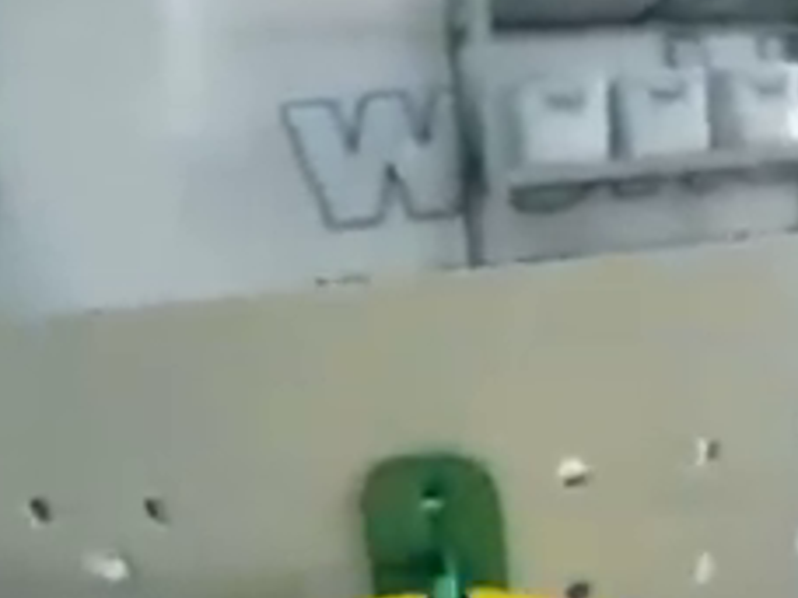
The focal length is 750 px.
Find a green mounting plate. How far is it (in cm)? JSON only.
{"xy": [428, 501], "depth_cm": 12.7}
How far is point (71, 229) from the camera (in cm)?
223.7
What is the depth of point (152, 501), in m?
0.125
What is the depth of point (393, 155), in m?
2.594
